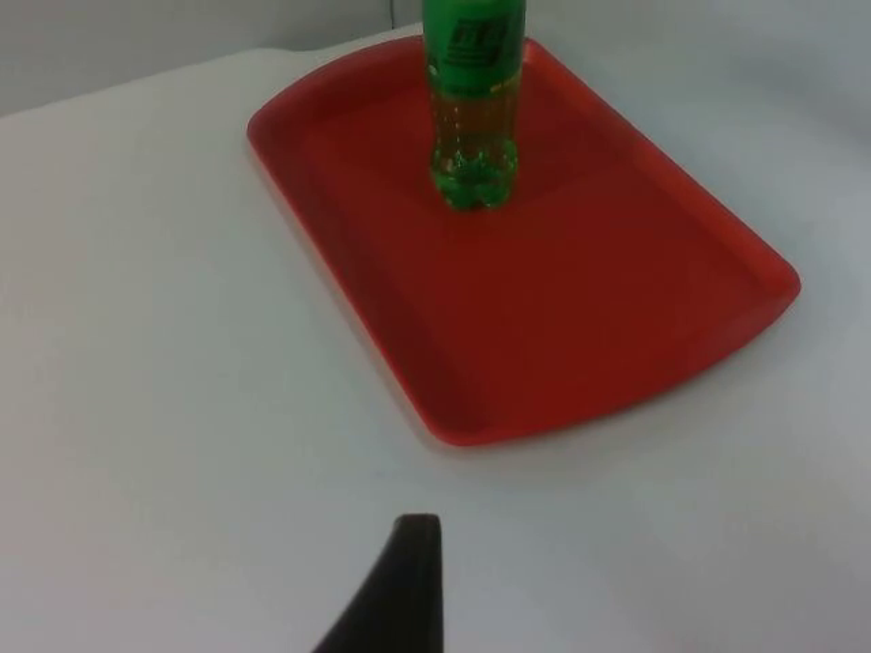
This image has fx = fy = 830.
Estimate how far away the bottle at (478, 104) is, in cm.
53.4
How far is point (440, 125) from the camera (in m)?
0.547
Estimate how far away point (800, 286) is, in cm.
51.9
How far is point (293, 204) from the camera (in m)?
0.576
